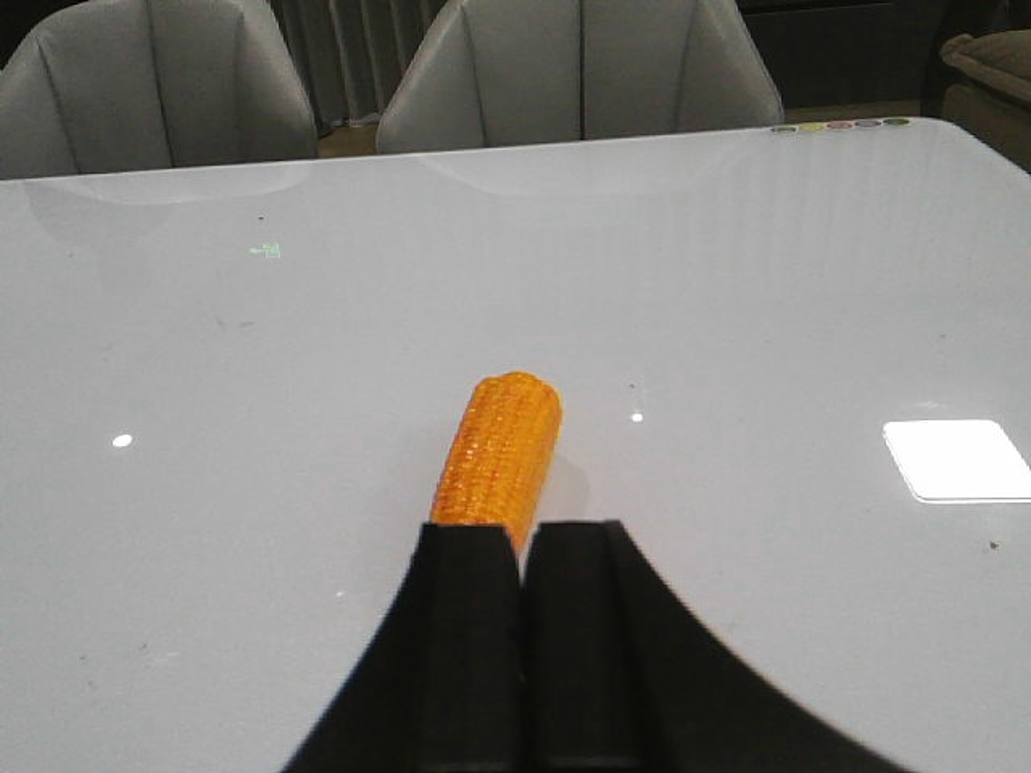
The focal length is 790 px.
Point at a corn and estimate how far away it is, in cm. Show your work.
Location: (503, 443)
Edge pixels: (454, 441), (549, 472)
Size in the image = √((549 - 454)² + (472 - 441)²) = 100 px
Physical size ≈ 4.4 cm
Depth = focal length · physical size / size in the image = 790 · 4.4 / 100 = 34.8 cm
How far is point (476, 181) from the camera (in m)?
0.78
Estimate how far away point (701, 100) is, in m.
0.92
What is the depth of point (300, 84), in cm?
106.1
